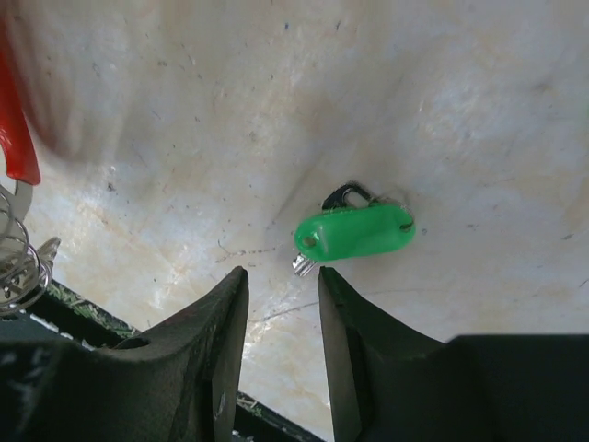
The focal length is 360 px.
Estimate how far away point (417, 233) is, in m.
0.144
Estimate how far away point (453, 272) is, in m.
0.150
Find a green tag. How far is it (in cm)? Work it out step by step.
Position in the image: (340, 234)
Edges: (296, 239), (414, 223)
Size in the image = √((414 − 296)² + (239 − 223)²) = 119 px
Physical size ≈ 4.8 cm
Distance from the camera = focal length × physical size / size in the image = 360 × 4.8 / 119 = 14.5 cm
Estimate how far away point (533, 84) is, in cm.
11.0
